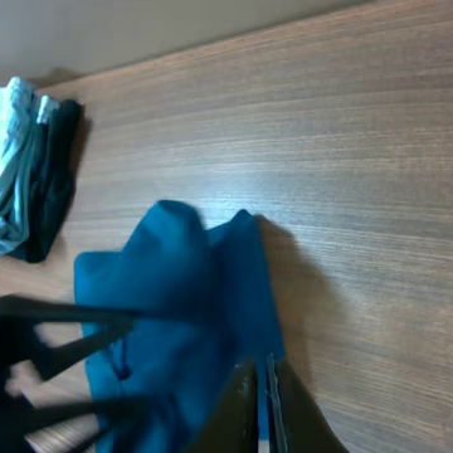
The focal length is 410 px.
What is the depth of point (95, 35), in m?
0.544
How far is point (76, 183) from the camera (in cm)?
61.1
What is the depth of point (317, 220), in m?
0.380
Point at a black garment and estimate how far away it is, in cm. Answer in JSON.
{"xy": [52, 178], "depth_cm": 59.9}
